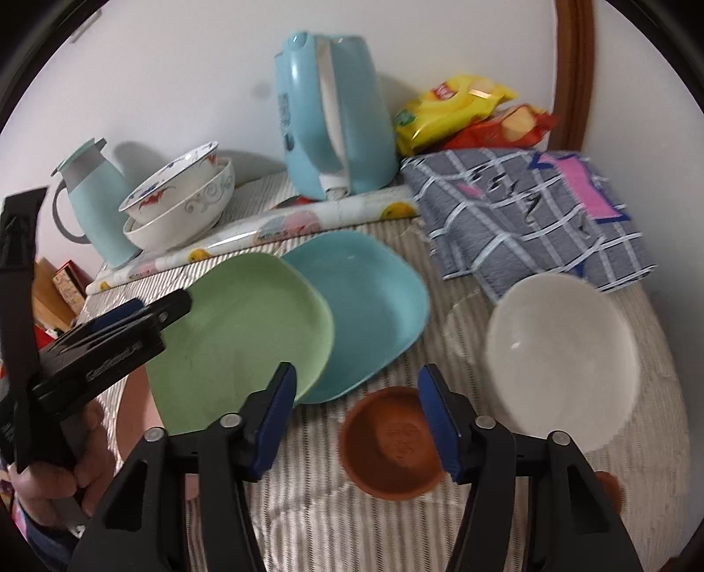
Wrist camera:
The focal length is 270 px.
[request] what's the real distance the spot at pixel (283, 72) to the spot at pixel (432, 193)
(in meters) No need to be exact. Reply in plain English.
[reply] Close to 0.21m.
[request] Pick the farther one: the spot at pixel (456, 432) or the spot at pixel (565, 337). Reply in plain English.
[reply] The spot at pixel (565, 337) is farther.
[request] For my depth test, please say which of the spot at pixel (570, 374) and the spot at pixel (433, 273) is the farther object. Reply in plain English.
[reply] the spot at pixel (433, 273)
[request] Compute the norm of the vector from the spot at pixel (570, 374) to the spot at pixel (456, 432). (in meters) No need to be exact. Reply in plain English.
[reply] Looks like 0.18m.
[request] distance from the spot at pixel (433, 273) to the spot at pixel (559, 285), in meters? No need to be exact. Reply in plain English.
[reply] It comes to 0.12m.
